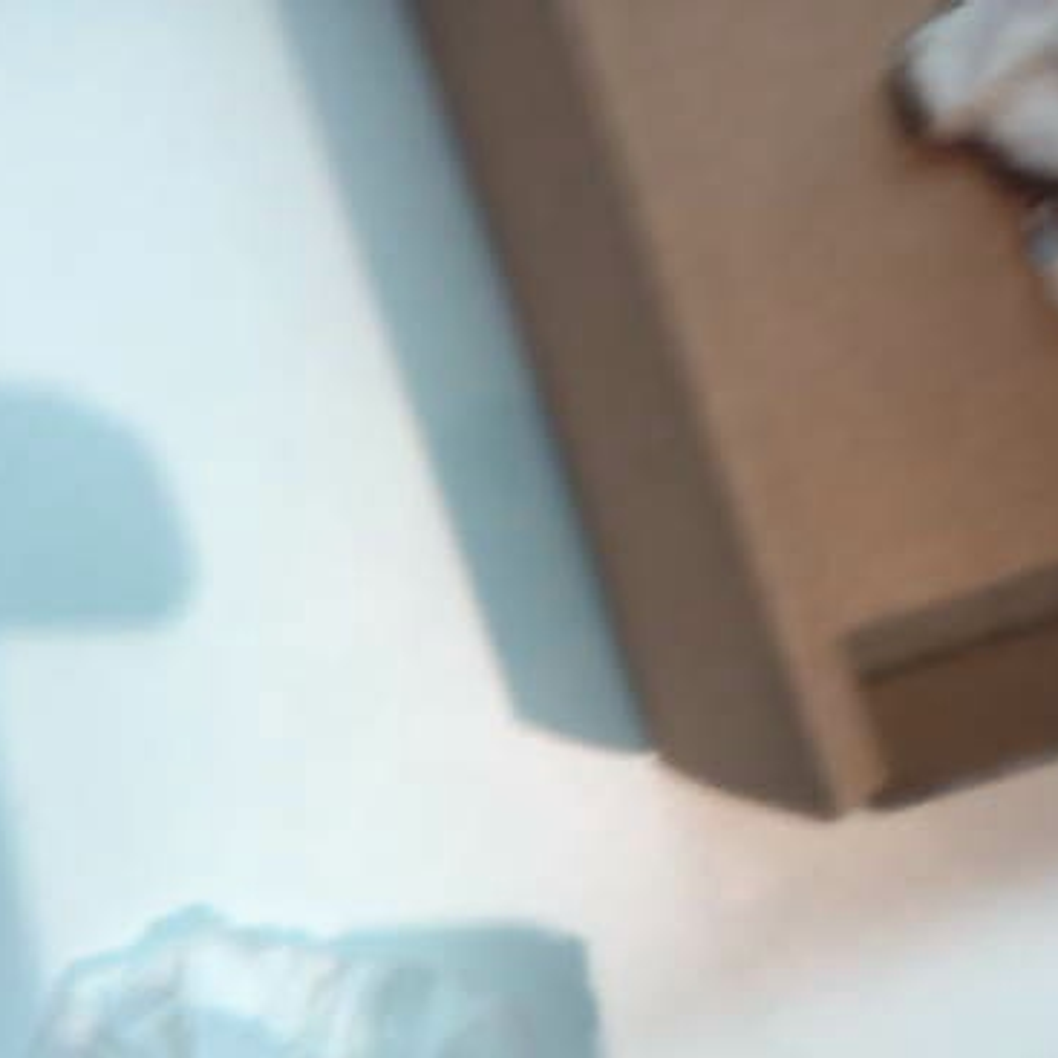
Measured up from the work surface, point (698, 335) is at 6.2cm.
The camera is 15.8cm above the work surface.
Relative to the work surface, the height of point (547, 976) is 0.0cm.
